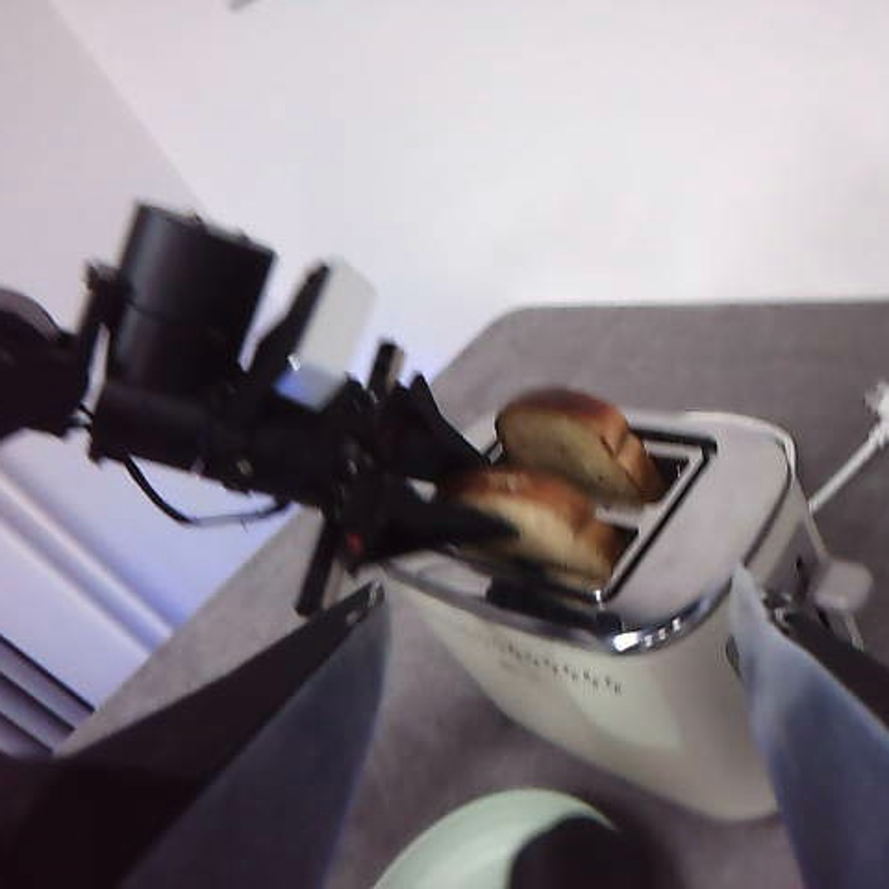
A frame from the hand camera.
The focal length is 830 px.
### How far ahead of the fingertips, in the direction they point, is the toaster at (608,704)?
9.5 in.

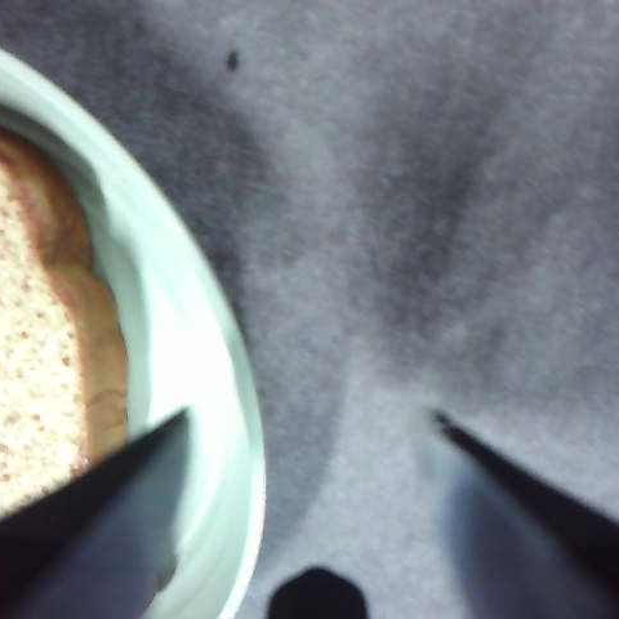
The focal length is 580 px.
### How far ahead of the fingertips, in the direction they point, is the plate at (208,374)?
1.2 in.

